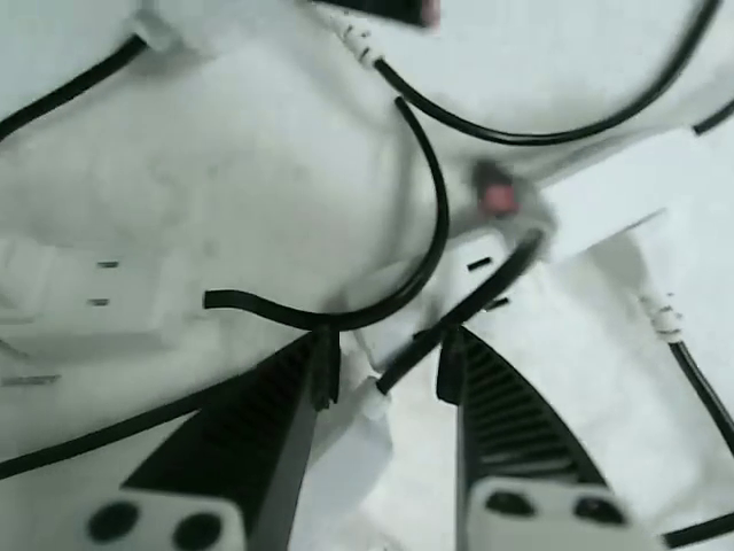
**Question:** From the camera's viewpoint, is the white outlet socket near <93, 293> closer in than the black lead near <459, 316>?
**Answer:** No.

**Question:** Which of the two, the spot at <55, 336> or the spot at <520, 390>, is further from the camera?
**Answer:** spot at <55, 336>

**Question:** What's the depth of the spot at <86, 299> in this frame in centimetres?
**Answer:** 16.2

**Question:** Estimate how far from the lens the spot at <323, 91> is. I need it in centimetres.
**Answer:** 16.0

